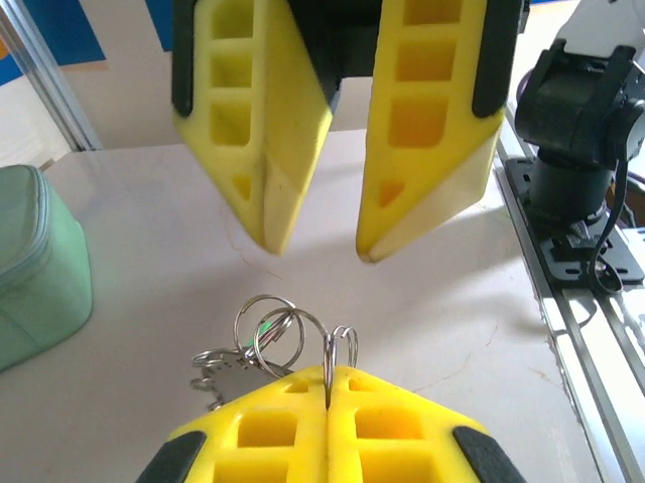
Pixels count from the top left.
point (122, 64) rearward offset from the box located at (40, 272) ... 0.356 m
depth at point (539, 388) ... 0.262 m
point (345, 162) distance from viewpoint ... 0.533 m
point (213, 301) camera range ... 0.370 m
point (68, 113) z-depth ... 0.732 m
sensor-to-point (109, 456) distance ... 0.269 m
